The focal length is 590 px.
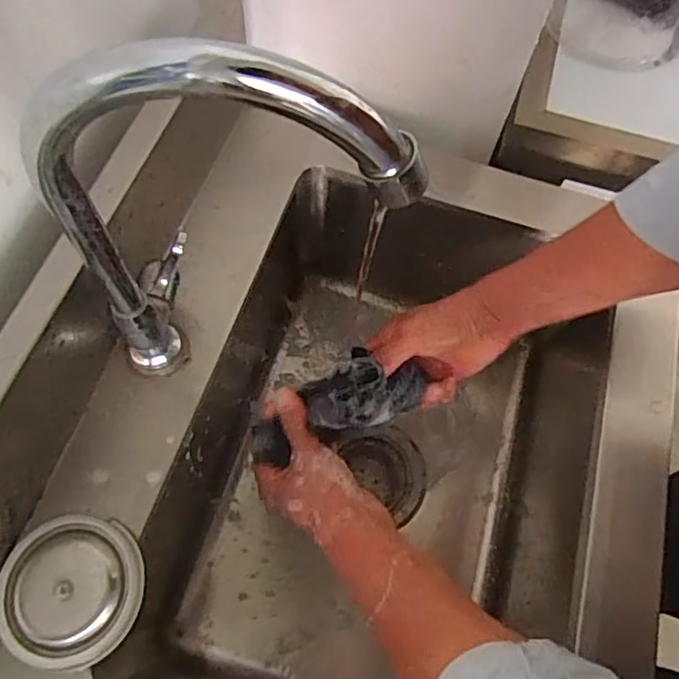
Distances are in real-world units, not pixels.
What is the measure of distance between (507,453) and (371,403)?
0.775 ft

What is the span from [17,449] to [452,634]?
0.284 metres

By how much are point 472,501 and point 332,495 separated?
0.249 metres

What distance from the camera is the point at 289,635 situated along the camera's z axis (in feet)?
1.793

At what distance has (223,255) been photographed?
1.550 ft

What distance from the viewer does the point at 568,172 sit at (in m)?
0.532

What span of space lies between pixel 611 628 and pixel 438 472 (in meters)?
0.238

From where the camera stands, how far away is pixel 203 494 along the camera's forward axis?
22.35 inches

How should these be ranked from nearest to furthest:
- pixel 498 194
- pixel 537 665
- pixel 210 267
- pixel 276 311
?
1. pixel 537 665
2. pixel 210 267
3. pixel 498 194
4. pixel 276 311

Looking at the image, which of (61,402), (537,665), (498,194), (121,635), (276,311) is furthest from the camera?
(276,311)

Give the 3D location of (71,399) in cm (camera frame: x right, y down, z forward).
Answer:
(-17.9, 4.0, 40.0)

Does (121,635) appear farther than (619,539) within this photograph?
No

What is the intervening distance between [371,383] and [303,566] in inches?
9.56

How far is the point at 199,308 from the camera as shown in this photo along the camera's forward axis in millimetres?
452

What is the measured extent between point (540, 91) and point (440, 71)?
5.09 inches

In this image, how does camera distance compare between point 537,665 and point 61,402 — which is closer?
point 537,665

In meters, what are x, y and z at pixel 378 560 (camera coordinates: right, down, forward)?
(0.024, 0.135, 0.371)

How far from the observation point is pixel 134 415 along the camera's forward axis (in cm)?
41.2

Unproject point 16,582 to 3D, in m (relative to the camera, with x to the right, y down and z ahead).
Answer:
(-0.191, 0.143, 0.363)

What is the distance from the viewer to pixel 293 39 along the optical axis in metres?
0.484

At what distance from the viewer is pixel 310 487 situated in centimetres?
41.0

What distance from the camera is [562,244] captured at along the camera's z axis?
40.8 cm

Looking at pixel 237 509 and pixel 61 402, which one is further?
pixel 237 509
